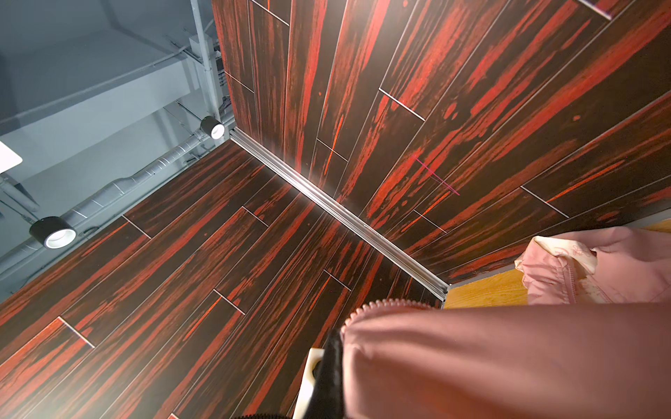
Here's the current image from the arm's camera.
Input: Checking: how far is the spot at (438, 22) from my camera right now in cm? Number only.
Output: 36.3
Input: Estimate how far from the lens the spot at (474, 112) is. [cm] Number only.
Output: 41.8
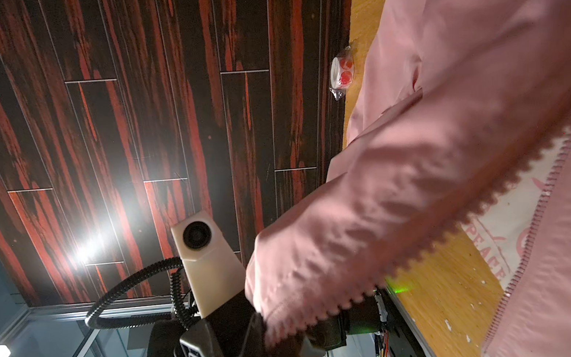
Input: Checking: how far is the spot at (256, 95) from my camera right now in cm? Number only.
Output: 57.5
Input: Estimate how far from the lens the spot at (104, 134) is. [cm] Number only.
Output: 55.1
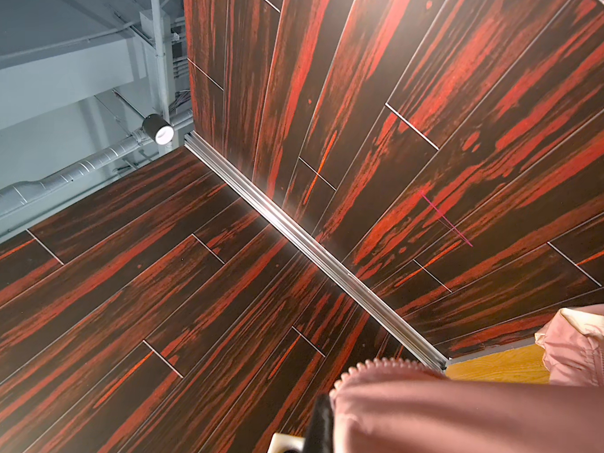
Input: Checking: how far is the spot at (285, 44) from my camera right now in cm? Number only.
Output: 54.7
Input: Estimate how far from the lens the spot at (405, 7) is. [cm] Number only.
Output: 40.0
